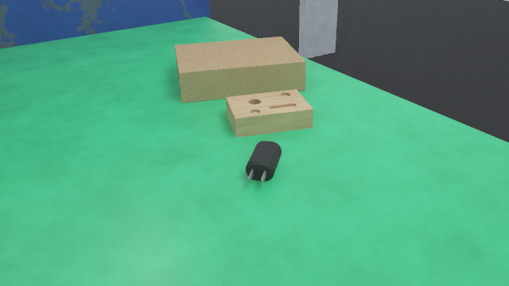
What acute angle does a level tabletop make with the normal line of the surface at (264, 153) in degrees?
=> 88
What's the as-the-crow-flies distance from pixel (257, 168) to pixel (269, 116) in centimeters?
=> 10.9
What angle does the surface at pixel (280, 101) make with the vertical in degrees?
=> 88
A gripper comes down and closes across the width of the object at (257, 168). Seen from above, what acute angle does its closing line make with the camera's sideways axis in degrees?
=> 14
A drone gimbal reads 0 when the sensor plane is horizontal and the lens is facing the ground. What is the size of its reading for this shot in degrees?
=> 62
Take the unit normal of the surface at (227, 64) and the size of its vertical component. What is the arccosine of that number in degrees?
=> 1
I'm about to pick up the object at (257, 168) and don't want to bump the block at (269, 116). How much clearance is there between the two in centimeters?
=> 5.4
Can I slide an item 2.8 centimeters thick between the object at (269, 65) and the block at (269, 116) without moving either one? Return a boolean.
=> true
